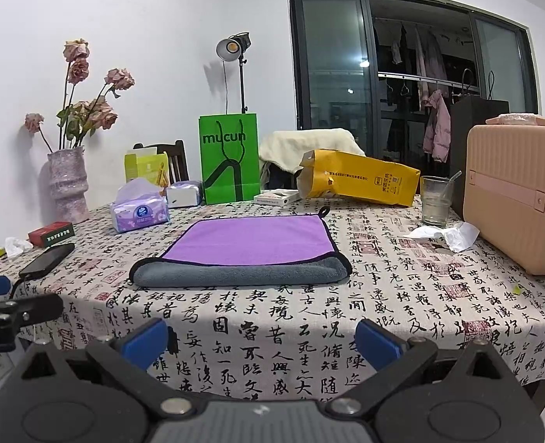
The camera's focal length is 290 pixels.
[request] In this image, which is closer: the surface at 107,106 or the surface at 79,70?
[reply] The surface at 79,70.
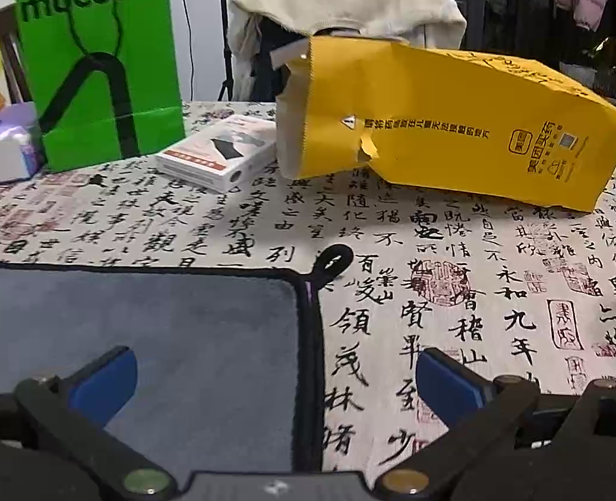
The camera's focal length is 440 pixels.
[request] In this image, which is closer: the surface at 561,178 or the surface at 605,409?
[reply] The surface at 605,409.
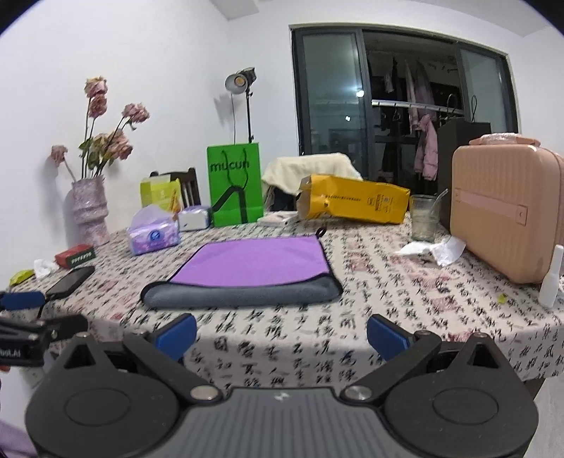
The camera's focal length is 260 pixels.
[request] In this image, which is closer: the surface at 294,106 or the surface at 89,153?
[reply] The surface at 89,153.
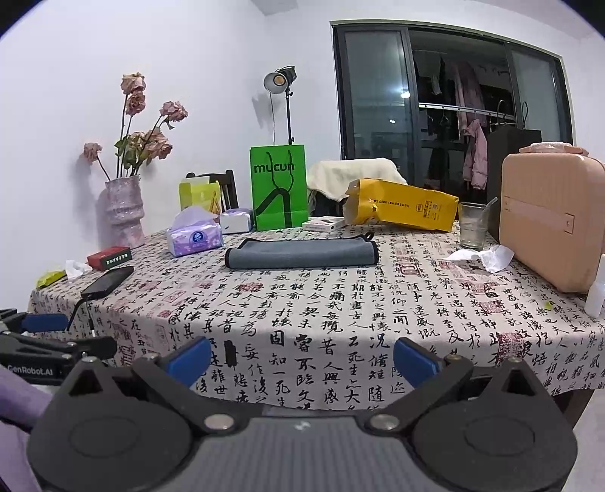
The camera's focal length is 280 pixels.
[request] In this image, which is closer: the surface at 241,195 or the surface at 357,81?
[reply] The surface at 241,195.
